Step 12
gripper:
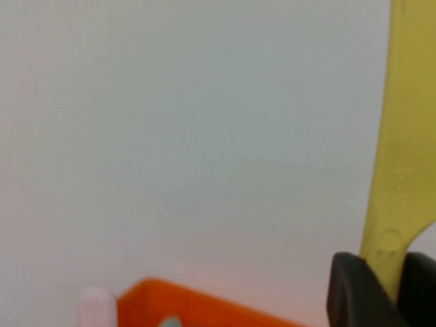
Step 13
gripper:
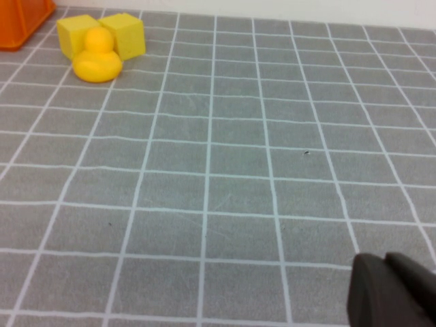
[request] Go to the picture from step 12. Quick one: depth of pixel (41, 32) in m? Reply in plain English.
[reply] Looks like 0.373 metres.
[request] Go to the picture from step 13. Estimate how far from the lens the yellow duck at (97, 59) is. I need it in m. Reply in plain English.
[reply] Estimated at 0.415 metres.
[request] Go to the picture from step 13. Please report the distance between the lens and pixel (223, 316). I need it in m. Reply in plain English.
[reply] 0.235 metres from the camera.
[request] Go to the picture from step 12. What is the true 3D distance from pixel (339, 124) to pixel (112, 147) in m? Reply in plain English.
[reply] Estimated: 0.195 metres.
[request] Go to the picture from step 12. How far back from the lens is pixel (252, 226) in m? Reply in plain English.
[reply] About 0.333 metres.
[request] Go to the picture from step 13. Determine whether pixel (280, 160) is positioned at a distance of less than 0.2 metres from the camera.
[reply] No.
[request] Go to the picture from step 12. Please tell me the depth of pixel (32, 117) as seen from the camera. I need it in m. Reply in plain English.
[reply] Close to 0.394 metres.
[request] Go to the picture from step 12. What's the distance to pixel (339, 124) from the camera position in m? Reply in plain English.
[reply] I'd estimate 0.296 metres.
